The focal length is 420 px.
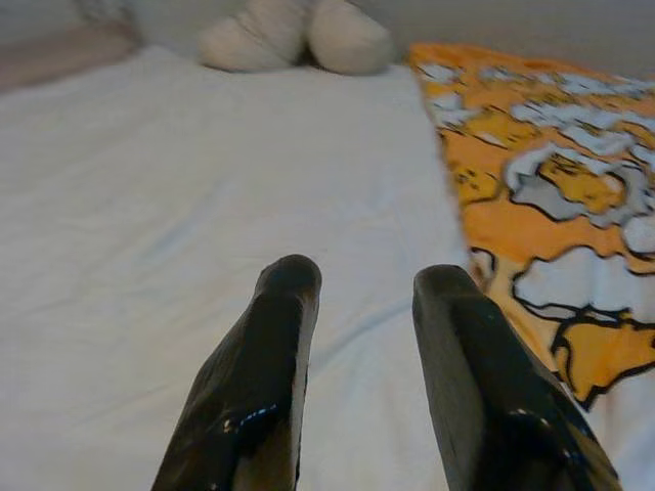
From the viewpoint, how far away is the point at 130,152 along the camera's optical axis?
0.550m

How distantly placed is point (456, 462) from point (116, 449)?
0.219 meters

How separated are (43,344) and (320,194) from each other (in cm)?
29.3

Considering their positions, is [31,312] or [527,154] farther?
[527,154]

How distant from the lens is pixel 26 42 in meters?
0.837

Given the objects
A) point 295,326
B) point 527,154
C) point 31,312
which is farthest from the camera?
point 527,154

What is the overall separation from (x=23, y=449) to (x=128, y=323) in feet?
0.310

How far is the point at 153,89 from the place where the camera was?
0.815 metres

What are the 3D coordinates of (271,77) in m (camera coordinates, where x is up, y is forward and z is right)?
(0.371, 0.906, -0.132)

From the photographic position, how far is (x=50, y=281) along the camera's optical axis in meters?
0.333

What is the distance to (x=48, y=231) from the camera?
0.393 metres

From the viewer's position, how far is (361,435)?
236 mm

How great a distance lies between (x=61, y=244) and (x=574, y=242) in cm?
45.6

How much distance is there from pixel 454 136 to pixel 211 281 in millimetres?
432

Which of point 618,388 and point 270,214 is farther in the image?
point 270,214

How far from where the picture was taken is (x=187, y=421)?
62 mm

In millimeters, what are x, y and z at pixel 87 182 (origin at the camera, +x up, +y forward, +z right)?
(75, 479, -284)

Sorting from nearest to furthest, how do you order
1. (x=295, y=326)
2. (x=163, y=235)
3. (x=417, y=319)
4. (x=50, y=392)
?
1. (x=295, y=326)
2. (x=417, y=319)
3. (x=50, y=392)
4. (x=163, y=235)

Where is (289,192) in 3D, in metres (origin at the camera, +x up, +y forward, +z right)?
(0.061, 0.475, -0.049)

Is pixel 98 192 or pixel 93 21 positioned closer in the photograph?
pixel 98 192

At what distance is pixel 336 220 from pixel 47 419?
0.283m

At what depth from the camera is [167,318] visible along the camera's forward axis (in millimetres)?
305

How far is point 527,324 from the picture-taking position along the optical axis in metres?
0.300
